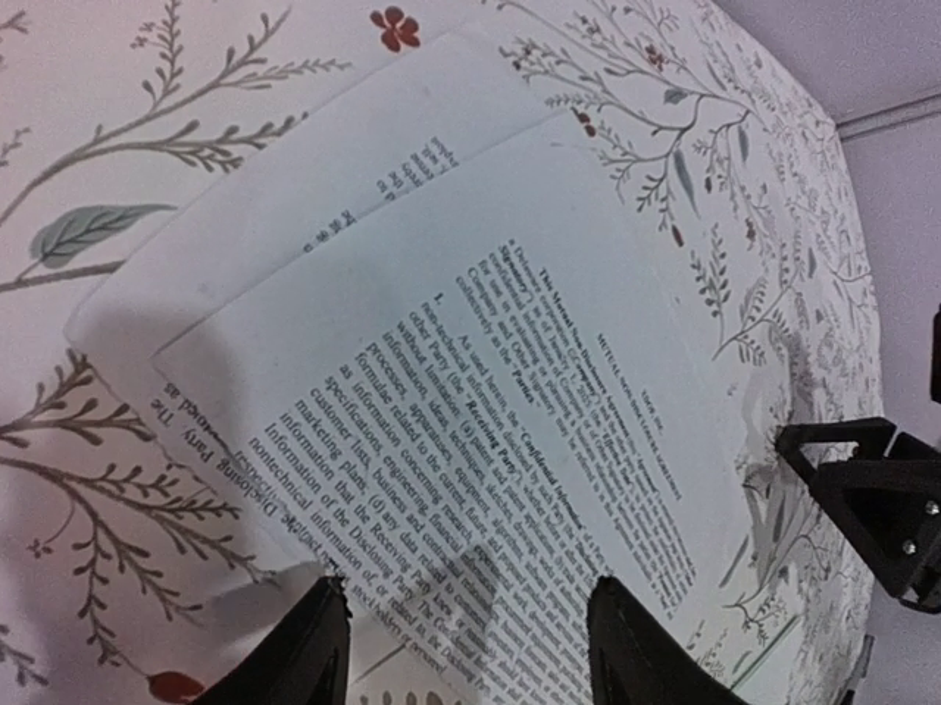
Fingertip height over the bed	0.026 metres.
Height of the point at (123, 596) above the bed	0.000 metres.
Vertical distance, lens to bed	0.107 metres.
